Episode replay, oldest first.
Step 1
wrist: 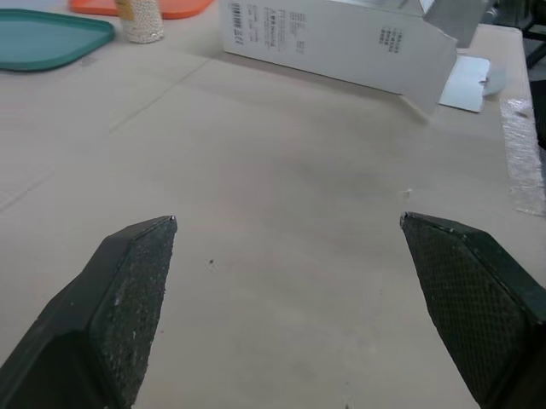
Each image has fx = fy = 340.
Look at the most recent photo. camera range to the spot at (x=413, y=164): 0.29 m.
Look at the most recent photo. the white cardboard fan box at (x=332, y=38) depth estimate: 0.37 m.
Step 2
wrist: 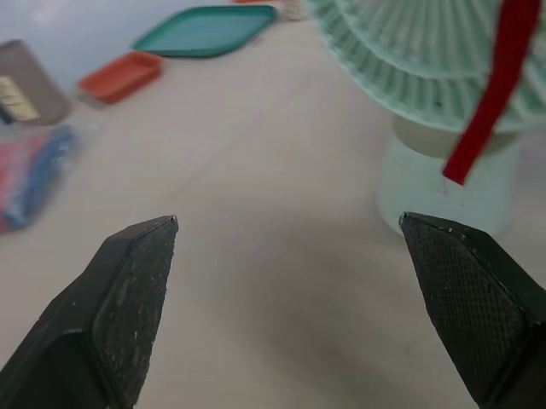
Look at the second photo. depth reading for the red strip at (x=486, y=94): 0.10 m.
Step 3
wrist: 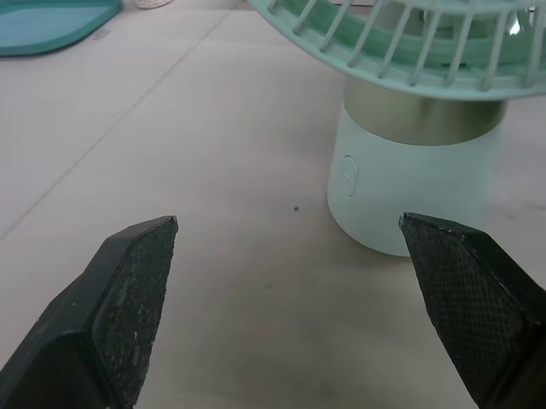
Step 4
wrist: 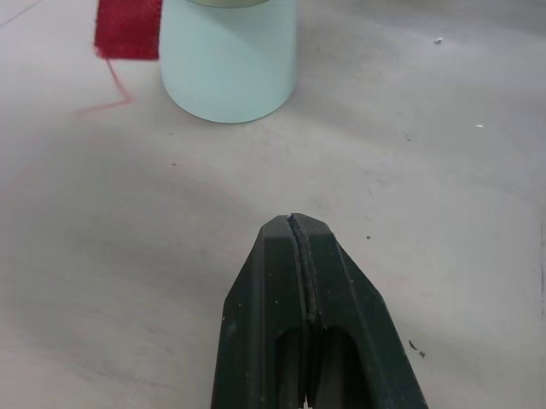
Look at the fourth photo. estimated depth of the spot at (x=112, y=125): 0.18 m.
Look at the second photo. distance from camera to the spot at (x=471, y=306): 0.07 m.
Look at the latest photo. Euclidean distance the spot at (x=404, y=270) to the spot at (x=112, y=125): 0.16 m.
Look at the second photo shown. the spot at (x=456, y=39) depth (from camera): 0.11 m.
